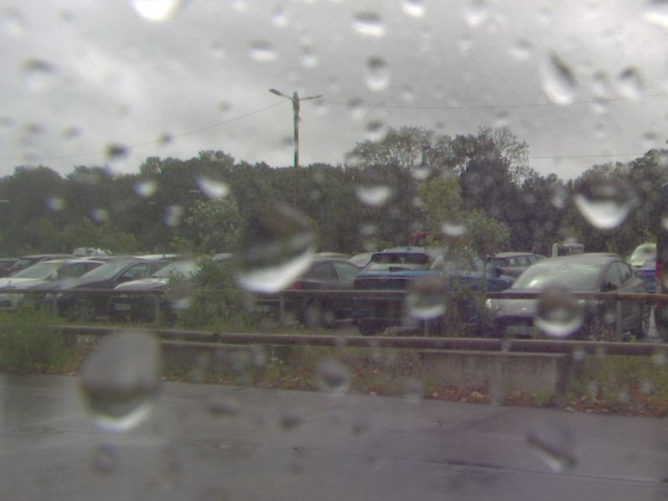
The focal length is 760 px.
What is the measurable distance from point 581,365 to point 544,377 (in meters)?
0.54

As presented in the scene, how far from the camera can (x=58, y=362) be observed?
436 inches

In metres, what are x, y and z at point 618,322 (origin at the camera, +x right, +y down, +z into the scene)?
(3.72, 0.92, 9.48)

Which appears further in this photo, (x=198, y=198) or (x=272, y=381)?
(x=198, y=198)

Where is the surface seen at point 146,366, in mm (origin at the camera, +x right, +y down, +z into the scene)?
(-2322, 1434, 10462)

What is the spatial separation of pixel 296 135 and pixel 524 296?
84.1 ft

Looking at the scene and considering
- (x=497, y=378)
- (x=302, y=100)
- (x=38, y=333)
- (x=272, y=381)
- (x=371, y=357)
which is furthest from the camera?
(x=302, y=100)

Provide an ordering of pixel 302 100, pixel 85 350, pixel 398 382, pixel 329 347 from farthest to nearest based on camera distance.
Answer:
pixel 302 100 → pixel 85 350 → pixel 329 347 → pixel 398 382

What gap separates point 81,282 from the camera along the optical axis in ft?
60.2

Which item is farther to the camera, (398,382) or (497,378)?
(398,382)

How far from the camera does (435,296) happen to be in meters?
11.0

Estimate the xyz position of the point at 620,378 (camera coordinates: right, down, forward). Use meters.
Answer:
(2.81, 1.23, 7.11)

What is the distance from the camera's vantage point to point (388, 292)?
11835 millimetres

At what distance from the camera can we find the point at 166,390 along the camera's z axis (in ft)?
28.3

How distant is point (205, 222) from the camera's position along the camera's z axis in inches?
554

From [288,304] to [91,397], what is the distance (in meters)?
6.39

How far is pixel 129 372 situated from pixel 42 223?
125ft

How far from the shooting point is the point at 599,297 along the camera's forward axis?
31.7ft

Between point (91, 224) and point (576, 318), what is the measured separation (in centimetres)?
3677

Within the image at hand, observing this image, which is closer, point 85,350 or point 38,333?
point 38,333

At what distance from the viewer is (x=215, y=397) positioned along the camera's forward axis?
8.10 meters

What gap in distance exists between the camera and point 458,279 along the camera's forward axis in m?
10.0

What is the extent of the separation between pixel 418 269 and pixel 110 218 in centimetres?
6962
